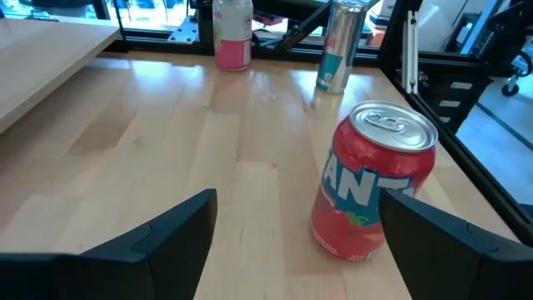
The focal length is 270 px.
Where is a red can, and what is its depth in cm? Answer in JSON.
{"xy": [381, 150], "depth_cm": 15.7}
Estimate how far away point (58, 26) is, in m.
0.458
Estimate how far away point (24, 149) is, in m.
0.293
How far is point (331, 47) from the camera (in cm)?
41.8
